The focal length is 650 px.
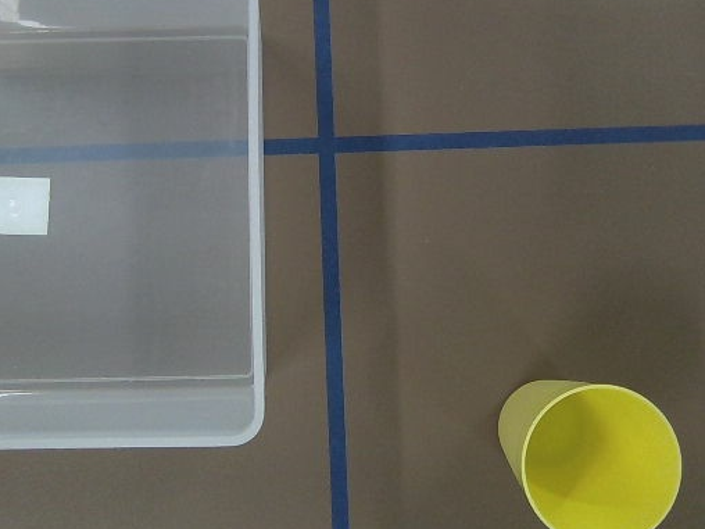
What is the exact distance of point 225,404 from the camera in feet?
1.19

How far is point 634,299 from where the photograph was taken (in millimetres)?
400

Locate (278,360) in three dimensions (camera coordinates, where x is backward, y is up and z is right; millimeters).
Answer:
(-390, -58, -45)

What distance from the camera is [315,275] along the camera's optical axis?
15.48 inches

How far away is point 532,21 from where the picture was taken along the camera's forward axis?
0.41m

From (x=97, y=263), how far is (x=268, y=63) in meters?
0.16

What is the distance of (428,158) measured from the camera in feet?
1.31

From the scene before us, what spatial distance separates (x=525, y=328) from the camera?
1.301 feet

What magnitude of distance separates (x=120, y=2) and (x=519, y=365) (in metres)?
0.32

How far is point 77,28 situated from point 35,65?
0.04 m

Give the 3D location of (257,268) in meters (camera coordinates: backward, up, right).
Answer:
(-0.298, -0.002, -0.044)

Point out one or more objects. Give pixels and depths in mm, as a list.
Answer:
- yellow cup [598, 464]: 376 mm
- frosted box [258, 261]: 297 mm

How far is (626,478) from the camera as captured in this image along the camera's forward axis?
35.1 centimetres

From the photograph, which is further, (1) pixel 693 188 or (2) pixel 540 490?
(1) pixel 693 188

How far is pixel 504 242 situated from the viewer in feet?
1.31

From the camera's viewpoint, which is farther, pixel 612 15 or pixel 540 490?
pixel 612 15

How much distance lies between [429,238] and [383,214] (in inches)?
1.24
